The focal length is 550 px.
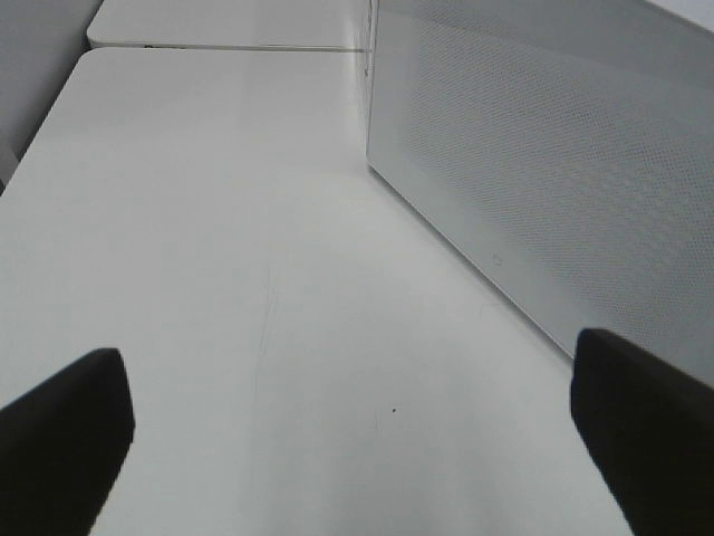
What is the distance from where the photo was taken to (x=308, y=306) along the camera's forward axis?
1.419ft

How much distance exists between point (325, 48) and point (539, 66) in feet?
1.427

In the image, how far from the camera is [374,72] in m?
0.451

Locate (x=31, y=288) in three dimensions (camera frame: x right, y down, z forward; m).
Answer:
(-0.259, 0.036, 0.445)

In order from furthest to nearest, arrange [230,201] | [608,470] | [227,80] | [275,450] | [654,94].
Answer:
1. [227,80]
2. [230,201]
3. [275,450]
4. [654,94]
5. [608,470]

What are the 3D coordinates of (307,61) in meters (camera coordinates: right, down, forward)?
(-0.058, -0.221, 0.673)

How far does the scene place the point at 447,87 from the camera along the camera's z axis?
1.251 ft

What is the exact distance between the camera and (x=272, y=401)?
14.93 inches

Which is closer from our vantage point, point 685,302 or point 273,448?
point 685,302

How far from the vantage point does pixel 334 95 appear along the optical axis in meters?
0.625

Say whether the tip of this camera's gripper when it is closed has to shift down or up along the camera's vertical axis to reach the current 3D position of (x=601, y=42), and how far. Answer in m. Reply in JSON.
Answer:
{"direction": "up", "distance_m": 0.129}

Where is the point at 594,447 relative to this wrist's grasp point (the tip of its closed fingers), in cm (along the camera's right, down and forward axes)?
(4.9, 1.0, -0.6)

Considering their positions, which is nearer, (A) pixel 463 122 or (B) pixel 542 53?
(B) pixel 542 53

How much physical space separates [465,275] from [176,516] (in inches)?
10.55

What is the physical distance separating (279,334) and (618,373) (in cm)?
33.3

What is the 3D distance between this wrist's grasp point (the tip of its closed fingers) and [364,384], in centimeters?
27.5

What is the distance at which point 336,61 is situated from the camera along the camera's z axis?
672mm

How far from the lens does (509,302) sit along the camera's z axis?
43.2 cm

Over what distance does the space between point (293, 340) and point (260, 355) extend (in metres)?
0.027

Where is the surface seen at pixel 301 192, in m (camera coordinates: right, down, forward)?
(-0.050, -0.048, 0.520)

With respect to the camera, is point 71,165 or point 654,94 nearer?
point 654,94

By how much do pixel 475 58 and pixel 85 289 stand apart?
34.3 centimetres

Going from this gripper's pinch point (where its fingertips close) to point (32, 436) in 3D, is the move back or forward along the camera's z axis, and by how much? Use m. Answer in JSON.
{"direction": "back", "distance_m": 0.034}

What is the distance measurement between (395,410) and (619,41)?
0.255m

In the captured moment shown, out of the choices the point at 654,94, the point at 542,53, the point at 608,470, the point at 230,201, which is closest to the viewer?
the point at 608,470

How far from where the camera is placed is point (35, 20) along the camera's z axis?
2.008ft

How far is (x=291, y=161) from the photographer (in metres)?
0.550
